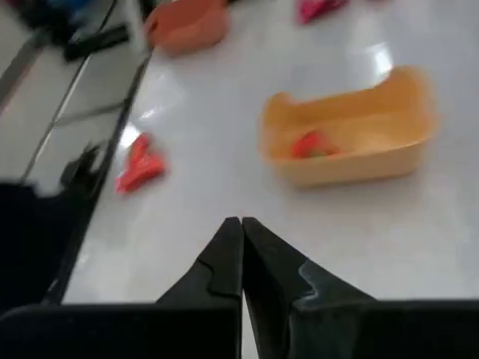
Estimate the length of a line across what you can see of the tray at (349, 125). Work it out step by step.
Physical span ≈ 15.8 cm
Opposite edges: (259, 141), (431, 116)
Span in pixels = √((431 - 259)² + (141 - 116)²) = 174 px
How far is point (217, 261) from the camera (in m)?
0.074
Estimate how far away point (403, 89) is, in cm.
32.9
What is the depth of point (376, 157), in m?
0.283
